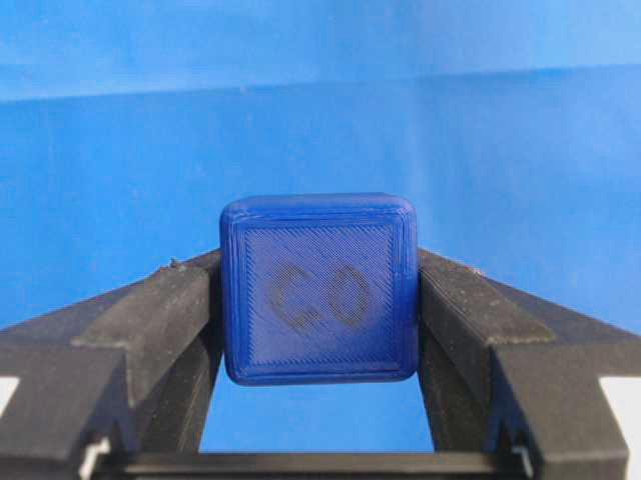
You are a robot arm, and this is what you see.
The blue block measures 4 centimeters across.
From the lens, the blue block is about 13 centimeters away.
